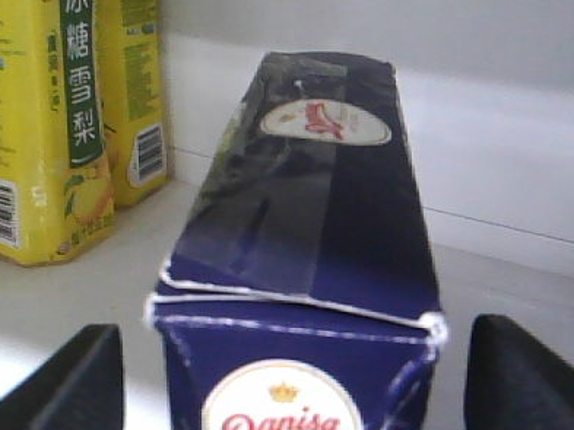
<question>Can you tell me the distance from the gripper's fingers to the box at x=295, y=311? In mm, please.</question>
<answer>24 mm</answer>
